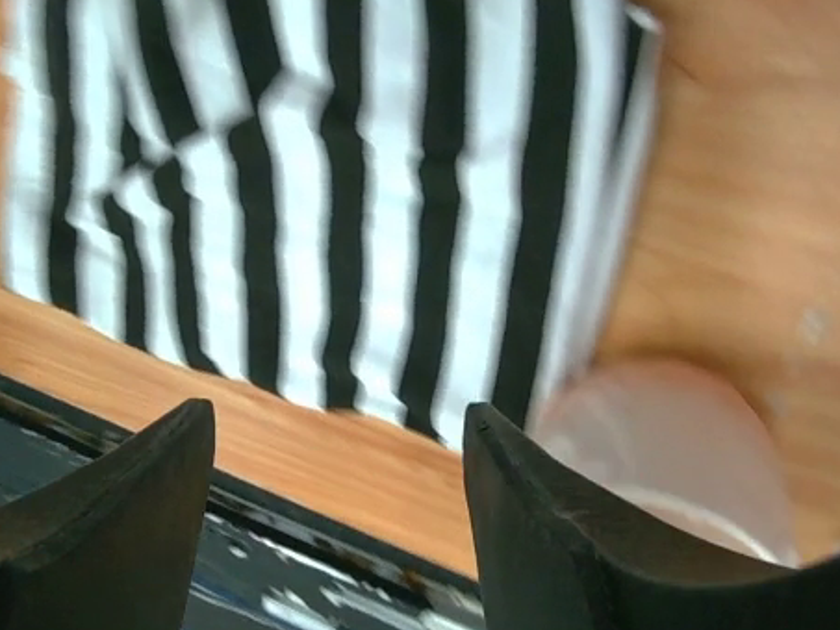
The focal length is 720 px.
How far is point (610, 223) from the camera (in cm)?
24.5
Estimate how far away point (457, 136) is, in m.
0.249
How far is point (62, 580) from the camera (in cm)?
7.6
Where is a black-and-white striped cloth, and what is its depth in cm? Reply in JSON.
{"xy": [336, 147], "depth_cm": 27.0}
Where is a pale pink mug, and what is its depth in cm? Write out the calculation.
Location: (670, 453)
Edge pixels: (575, 385), (789, 505)
Size in the image = √((789 − 575)² + (505 − 385)²) = 245 px
Real size ≈ 7.8 cm
Distance from the camera = focal length × real size / size in the image = 720 × 7.8 / 245 = 22.9 cm
